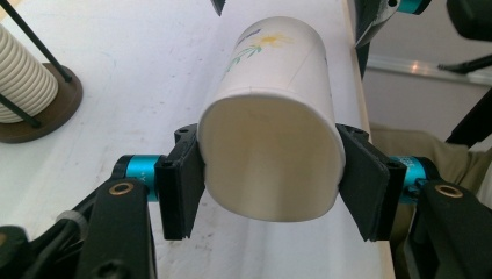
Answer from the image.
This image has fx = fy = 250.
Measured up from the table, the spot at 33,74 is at 1.7in.
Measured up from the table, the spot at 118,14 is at 0.0in.
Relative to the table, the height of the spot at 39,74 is 1.5in.
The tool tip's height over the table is 4.9in.
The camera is 8.9in above the table.
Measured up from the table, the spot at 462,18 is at 2.3in.
